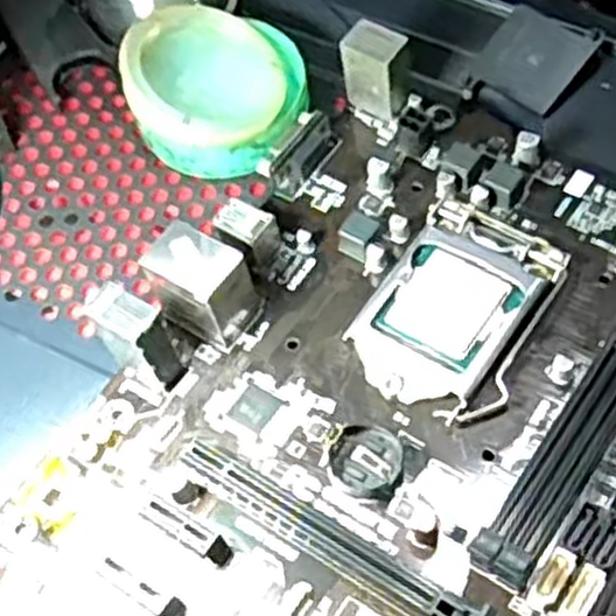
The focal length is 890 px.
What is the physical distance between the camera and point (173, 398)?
0.957ft

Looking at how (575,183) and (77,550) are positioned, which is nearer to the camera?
(77,550)

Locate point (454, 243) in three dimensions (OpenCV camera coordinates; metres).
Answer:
(0.050, -0.021, 0.305)

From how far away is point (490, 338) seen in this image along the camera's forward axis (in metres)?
0.283

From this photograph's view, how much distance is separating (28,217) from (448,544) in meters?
0.194

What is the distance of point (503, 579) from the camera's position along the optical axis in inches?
9.66

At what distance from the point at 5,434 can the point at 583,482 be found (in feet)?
0.600

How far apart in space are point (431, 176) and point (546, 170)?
4.1cm

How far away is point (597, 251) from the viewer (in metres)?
0.301

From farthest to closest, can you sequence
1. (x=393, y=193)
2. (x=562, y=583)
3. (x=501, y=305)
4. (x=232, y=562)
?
(x=393, y=193)
(x=501, y=305)
(x=232, y=562)
(x=562, y=583)

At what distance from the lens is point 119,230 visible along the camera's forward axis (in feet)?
1.097

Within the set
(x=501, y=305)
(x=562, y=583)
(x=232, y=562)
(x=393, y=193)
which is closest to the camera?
(x=562, y=583)

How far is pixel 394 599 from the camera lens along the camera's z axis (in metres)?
0.245

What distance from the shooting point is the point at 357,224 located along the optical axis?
1.021ft

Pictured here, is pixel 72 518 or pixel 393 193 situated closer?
pixel 72 518

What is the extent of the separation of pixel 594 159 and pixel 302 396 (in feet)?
0.461

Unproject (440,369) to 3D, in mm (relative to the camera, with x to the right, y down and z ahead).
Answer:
(42, 20, 280)

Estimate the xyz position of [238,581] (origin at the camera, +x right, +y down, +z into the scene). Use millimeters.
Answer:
(-20, 80, 257)

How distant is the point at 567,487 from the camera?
258 millimetres

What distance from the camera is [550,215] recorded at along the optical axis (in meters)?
0.312

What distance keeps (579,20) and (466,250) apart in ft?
0.368

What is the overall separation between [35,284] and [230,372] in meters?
0.081

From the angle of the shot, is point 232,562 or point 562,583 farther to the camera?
point 232,562
